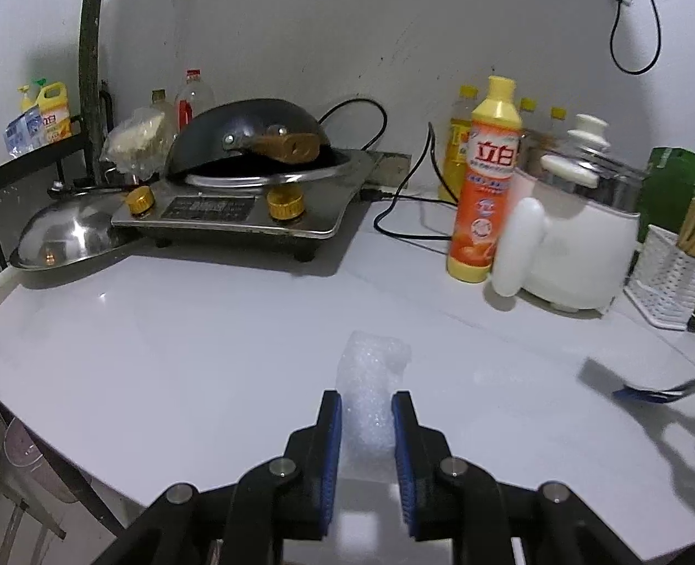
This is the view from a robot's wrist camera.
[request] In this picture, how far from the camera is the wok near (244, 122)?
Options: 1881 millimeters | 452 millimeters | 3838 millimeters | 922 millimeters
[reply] 452 millimeters
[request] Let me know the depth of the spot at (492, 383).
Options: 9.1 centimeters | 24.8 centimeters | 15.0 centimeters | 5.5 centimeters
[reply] 24.8 centimeters
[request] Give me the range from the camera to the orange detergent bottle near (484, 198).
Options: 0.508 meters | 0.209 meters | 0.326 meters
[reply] 0.326 meters
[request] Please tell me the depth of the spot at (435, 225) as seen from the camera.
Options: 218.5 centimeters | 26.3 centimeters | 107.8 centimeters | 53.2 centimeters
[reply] 53.2 centimeters
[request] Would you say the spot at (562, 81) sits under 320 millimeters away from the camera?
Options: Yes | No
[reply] No
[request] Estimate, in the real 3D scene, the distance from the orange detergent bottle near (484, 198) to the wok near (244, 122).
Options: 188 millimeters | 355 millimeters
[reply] 355 millimeters
